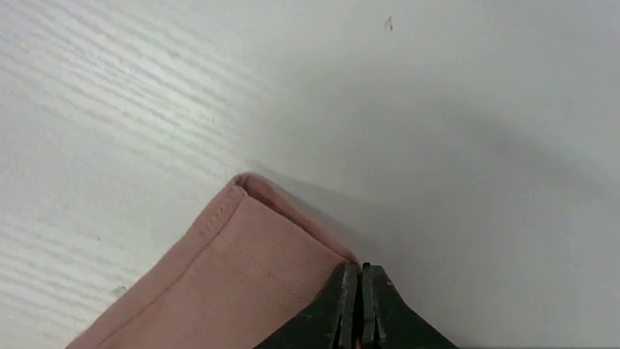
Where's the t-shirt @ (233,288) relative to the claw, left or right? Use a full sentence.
Relative to the end effector, the t-shirt @ (233,288) falls on the left.
